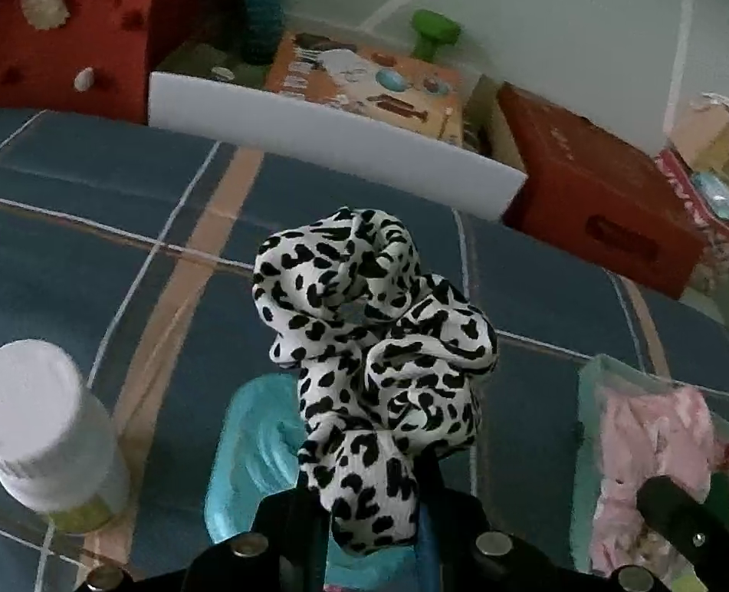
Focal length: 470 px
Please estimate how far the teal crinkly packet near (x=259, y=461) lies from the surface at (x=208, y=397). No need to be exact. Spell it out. eleven centimetres
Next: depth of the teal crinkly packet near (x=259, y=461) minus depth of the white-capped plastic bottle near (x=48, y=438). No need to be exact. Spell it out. three centimetres
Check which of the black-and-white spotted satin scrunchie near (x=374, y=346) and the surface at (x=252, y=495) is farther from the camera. the surface at (x=252, y=495)
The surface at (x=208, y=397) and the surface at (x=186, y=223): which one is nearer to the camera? the surface at (x=208, y=397)
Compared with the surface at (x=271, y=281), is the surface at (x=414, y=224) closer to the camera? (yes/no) no
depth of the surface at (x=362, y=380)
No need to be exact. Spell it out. eleven centimetres
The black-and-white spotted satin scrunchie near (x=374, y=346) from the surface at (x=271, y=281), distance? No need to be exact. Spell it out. three centimetres
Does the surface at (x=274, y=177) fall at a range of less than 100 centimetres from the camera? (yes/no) yes
